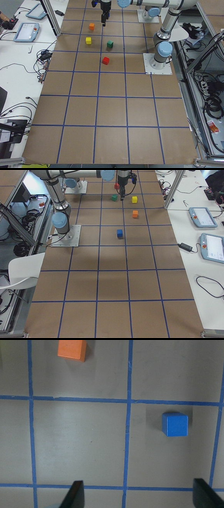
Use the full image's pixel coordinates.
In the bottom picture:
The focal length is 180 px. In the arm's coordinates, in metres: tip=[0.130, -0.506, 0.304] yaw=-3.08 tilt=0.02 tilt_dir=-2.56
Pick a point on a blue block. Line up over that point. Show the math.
Blue block: at (174, 424)
Spot straight below the gripper: (126, 429)
Gap right in the picture ≈ 0.109 m
Gap up in the picture ≈ 0.018 m
Picture right, in the arm's axes = (cos(yaw), sin(yaw)) = (cos(-3.08), sin(-3.08)) = (-0.998, -0.062)
Picture up, in the arm's axes = (-sin(yaw), cos(yaw)) = (0.062, -0.998)
Move = gap right × picture right + gap up × picture up = 0.109 × (-0.998, -0.062) + 0.018 × (0.062, -0.998) = (-0.108, -0.025) m
Goal = tip + move = (0.130, -0.506) + (-0.108, -0.025) = (0.022, -0.531) m
Distance to move = √((-0.108)² + (-0.025)²) = 0.111 m
Lined up before the move (within 0.02 m)? 0.111 ≥ 0.02, so no
